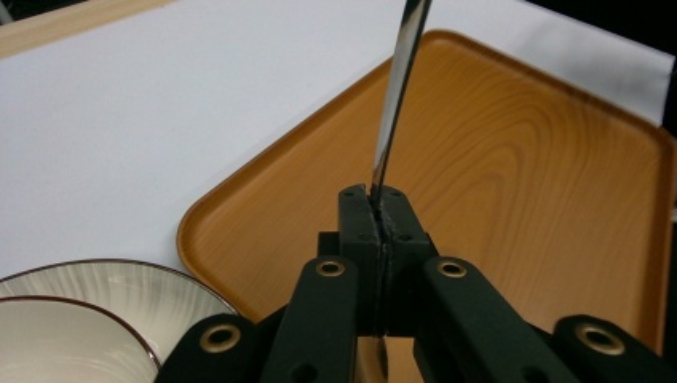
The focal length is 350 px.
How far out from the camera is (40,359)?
12.0 cm

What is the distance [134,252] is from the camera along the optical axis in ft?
0.681

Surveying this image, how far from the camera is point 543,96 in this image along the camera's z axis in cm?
36.0

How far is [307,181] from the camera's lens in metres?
0.252

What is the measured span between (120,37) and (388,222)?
36.8 cm

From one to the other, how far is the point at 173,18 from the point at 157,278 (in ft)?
1.020

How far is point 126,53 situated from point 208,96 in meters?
0.098

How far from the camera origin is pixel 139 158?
25.0 cm

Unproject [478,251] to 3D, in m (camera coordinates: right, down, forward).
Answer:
(0.094, 0.040, 0.234)

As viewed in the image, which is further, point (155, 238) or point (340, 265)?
point (155, 238)

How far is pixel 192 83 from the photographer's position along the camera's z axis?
30.7 cm

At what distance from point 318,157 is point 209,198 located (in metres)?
0.087

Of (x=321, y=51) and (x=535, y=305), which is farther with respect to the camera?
(x=321, y=51)

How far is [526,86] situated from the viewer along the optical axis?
1.205ft

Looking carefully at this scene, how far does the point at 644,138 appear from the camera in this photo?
338 mm

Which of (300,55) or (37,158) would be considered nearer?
(37,158)

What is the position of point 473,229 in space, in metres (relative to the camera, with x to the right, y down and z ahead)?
(0.095, 0.026, 0.245)

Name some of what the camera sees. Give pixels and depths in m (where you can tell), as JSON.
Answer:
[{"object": "wooden tray", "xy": [518, 198], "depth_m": 0.268}, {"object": "metal spoon", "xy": [396, 102]}, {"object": "white cup", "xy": [55, 335], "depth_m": 0.119}]
